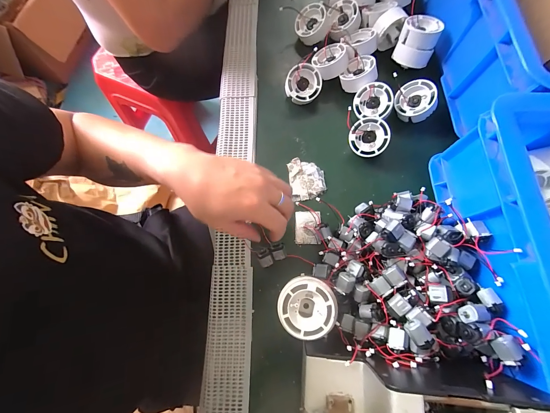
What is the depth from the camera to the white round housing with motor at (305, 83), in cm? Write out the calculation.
Edges: (303, 62), (303, 105)
Physical size parallel to the image plane ≈ 6.6 cm
Apparent size = 105 − 62 = 43 px
Focal length ≈ 250 px
Distance = focal length × physical size ÷ apparent size = 250 × 6.6 ÷ 43 = 38.4 cm
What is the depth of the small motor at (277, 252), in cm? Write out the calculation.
Edges: (275, 243), (279, 260)
Physical size parallel to the image plane ≈ 2.4 cm
Apparent size = √((279 − 275)² + (260 − 243)²) = 17 px
Distance = focal length × physical size ÷ apparent size = 250 × 2.4 ÷ 17 = 35.3 cm
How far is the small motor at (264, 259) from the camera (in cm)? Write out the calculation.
Edges: (261, 250), (268, 267)
Physical size parallel to the image plane ≈ 2.5 cm
Apparent size = √((268 − 261)² + (267 − 250)²) = 18 px
Distance = focal length × physical size ÷ apparent size = 250 × 2.5 ÷ 18 = 34.7 cm
